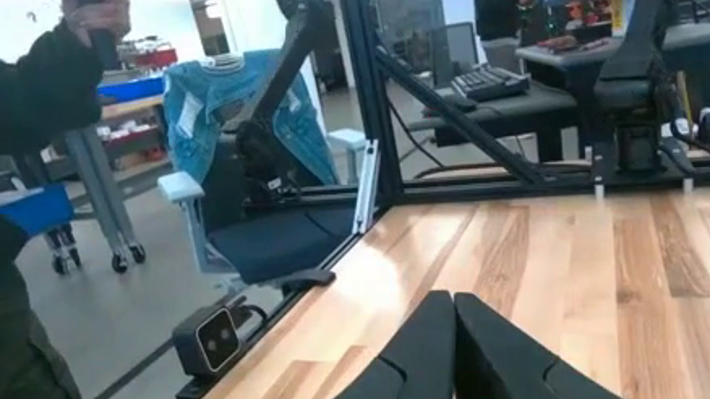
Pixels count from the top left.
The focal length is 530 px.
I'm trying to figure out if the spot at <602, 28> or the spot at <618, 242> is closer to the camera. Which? spot at <618, 242>
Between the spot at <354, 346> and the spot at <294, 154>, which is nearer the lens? spot at <354, 346>
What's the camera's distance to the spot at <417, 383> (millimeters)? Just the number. 65
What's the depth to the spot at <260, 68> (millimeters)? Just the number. 1987
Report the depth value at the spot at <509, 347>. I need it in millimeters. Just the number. 74
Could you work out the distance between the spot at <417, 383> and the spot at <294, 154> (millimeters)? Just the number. 2008
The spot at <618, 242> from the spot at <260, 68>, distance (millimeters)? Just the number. 1655
